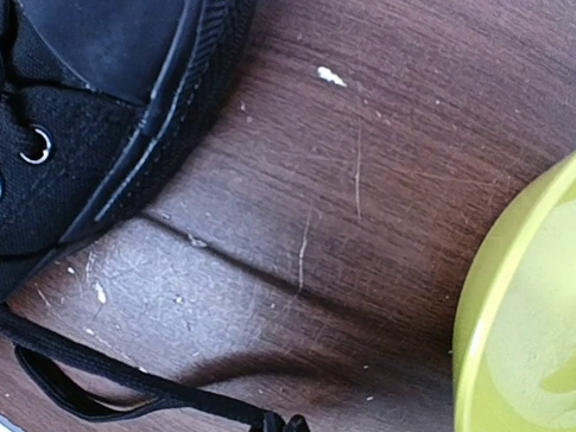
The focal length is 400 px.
Prompt: Work out whether the point at column 163, row 245 or the point at column 5, row 253 is the more distant one.
Response: The point at column 163, row 245.

Prompt: distance from camera to the point at column 467, row 229? Roughly is fine.
Response: ~0.11 m.

Prompt: the point at column 266, row 375 further from lens than the point at column 65, row 239
Response: Yep.

Prompt: the depth at the point at column 329, row 426? Roughly is fine.
Response: ~0.12 m.

Prompt: how far is it the point at column 5, row 253 to the point at column 163, row 245
Roughly is fine.
Response: ~0.05 m.

Prompt: Report the point-to-point distance between the point at column 30, row 299 and the point at column 467, row 229. Roughly is fine.
Response: ~0.16 m.

Prompt: Can you estimate how far the point at column 329, row 426 is from the point at column 65, row 239? Roughly is fine.
Response: ~0.10 m.

Prompt: Estimate depth: the point at column 30, row 299. Roughly is fine.
Response: ~0.13 m.

